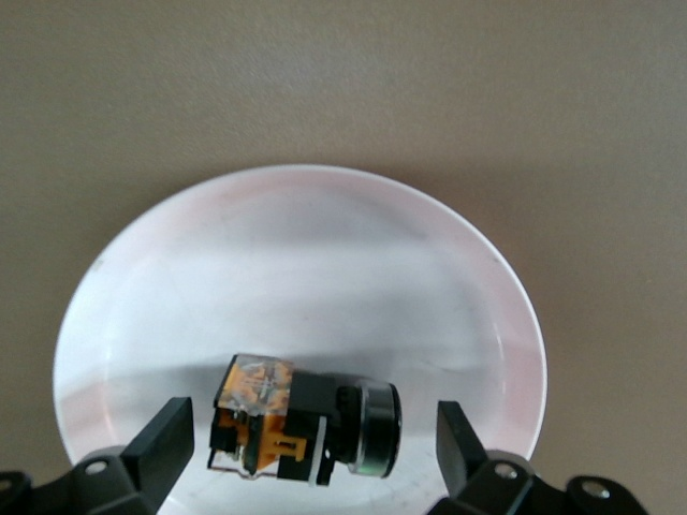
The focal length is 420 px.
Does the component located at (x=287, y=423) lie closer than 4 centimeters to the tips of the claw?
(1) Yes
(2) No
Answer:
(1)
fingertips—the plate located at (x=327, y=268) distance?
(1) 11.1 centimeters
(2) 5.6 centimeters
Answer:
(2)
